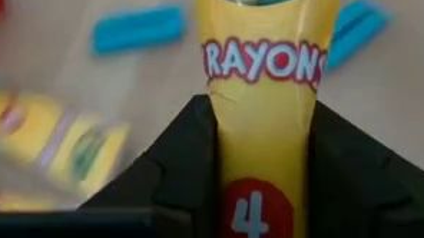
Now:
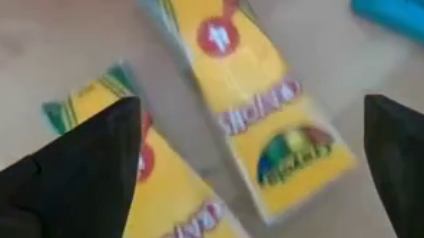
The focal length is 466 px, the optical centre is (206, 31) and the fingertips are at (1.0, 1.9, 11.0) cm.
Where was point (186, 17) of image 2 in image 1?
out of view
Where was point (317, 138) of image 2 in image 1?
[99, 131]
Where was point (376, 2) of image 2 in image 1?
[99, 43]
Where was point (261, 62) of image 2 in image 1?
[46, 113]
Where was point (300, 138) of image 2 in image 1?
[90, 138]
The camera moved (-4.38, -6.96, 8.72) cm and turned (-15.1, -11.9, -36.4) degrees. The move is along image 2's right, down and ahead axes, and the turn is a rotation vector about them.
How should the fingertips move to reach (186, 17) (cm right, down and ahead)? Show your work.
In image 1: out of view, so can't triangulate
Estimated depth ≈ 16.4 cm
Right of the camera = (x − centre x) × depth / focal length = (186 − 206) × 16.4 / 466 = -0.7 cm
Down from the camera = (y − centre y) × depth / focal length = (17 − 31) × 16.4 / 466 = -0.5 cm
From the fingertips = (right, down, depth) − fingertips = (-0.7, -0.5, 16.4) − (1.0, 1.9, 11.0) = (-1.7, -2.4, 5.4) cm
Between the fingers? no
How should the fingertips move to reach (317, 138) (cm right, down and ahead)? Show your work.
In image 1: (99, 131)
Lens distortion: small
With the camera's turn undone = (99, 131) rotated by (15.1, 11.9, 36.4) degrees = (193, -37)
Disparity in y = -37 − 138 = -175 px
Pixels from centre = -37 − 31 = -68 px
Depth = (focal length × move down − pixels from centre × move ahead) / disparity = (466 × (-6.96) − (-68) × 8.72) / (-175) = (-3243.36 − (-592.96)) / (-175) = -2650.4 / (-175) = 15.1 cm
Right of the camera = (x − centre x) × depth / focal length = (317 − 206) × 15.1 / 466 = 3.6 cm
Down from the camera = (y − centre y) × depth / focal length = (138 − 31) × 15.1 / 466 = 3.5 cm
From the fingertips = (right, down, depth) − fingertips = (3.6, 3.5, 15.1) − (1.0, 1.9, 11.0) = (2.6, 1.6, 4.1) cm
Between the fingers? no
